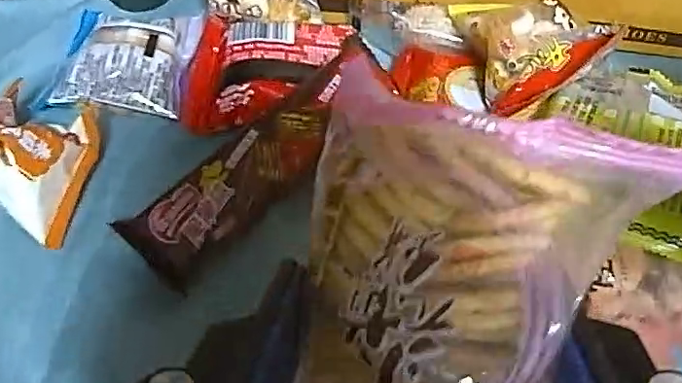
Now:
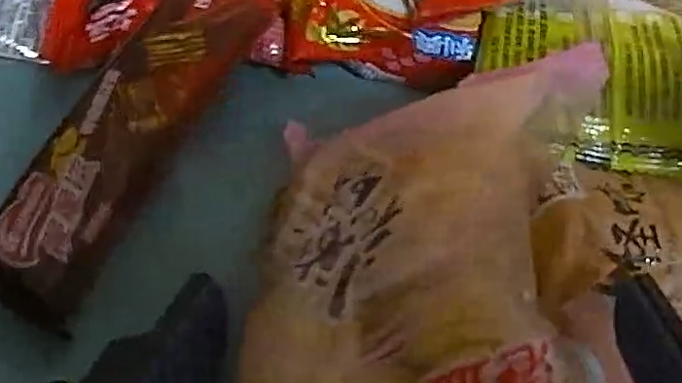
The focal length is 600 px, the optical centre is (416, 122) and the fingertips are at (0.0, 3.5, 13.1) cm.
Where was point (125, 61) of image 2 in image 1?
[261, 128]
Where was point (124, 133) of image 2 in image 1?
[254, 175]
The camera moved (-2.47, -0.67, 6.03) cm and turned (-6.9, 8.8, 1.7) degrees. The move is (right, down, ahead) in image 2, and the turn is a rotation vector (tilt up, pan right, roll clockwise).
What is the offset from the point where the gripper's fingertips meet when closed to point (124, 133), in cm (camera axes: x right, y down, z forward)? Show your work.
In image 1: (254, 175)
Lens distortion: too large to triangulate
Depth: about 12.4 cm
Right of the camera: about -6.6 cm
Down from the camera: about 0.2 cm
Offset = (right, down, depth) - fingertips = (-6.6, 0.2, 12.4) - (0.0, 3.5, 13.1) = (-6.6, -3.3, -0.7) cm
Between the fingers? no
